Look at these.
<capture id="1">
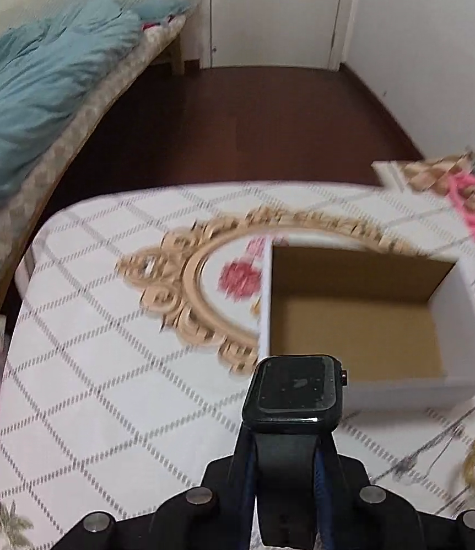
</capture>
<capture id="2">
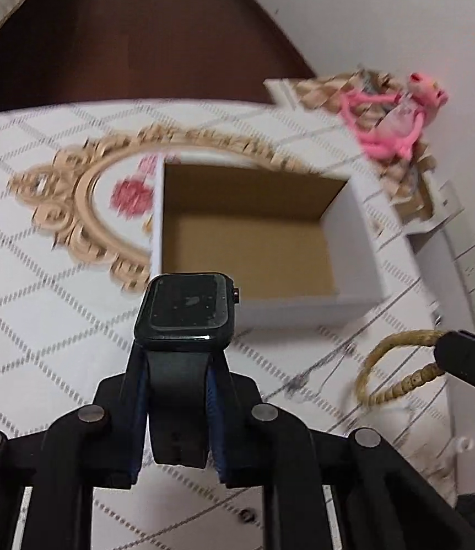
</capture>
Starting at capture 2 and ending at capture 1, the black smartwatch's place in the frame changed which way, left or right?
Right

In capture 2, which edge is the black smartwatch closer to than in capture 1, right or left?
Left

